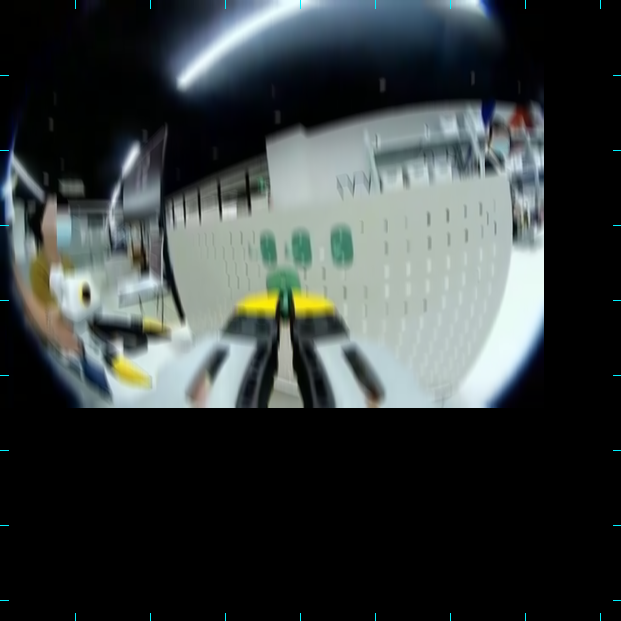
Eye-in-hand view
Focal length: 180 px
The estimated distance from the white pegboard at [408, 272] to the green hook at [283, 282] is 0.5 feet.
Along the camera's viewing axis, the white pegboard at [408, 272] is 0.5 feet out.
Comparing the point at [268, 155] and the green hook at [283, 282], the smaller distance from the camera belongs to the green hook at [283, 282].
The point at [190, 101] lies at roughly 6.2 feet from the camera.
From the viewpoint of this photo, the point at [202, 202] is 16.1 feet away.
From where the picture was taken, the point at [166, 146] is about 1.9 feet away.
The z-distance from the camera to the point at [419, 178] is 5.2 feet.
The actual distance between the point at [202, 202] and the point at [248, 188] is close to 5.7 feet.
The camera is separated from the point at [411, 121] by 6.6 feet.
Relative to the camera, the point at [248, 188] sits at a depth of 13.6 feet.
